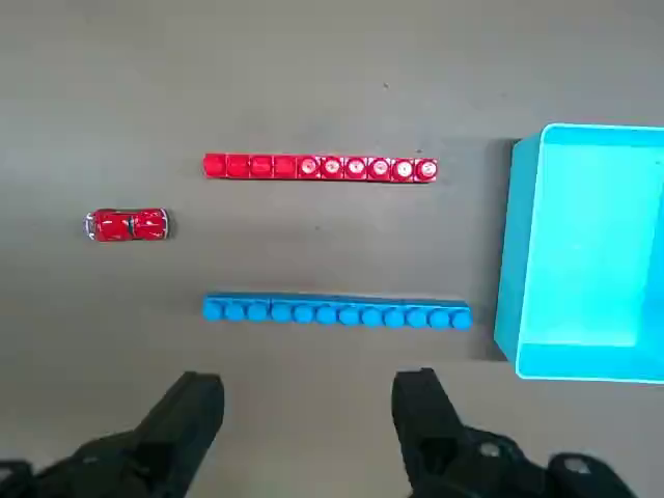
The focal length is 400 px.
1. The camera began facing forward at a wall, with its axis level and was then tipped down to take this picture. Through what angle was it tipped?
82°
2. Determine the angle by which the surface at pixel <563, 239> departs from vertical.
90°
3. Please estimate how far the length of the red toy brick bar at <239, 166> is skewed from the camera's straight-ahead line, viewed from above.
87°
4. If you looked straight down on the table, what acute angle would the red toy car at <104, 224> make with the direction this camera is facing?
85°
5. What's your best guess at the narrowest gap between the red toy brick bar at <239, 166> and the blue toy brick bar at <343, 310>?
0.16 m
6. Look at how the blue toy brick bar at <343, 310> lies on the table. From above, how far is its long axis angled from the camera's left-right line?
3°
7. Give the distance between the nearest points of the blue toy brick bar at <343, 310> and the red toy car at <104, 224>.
0.10 m
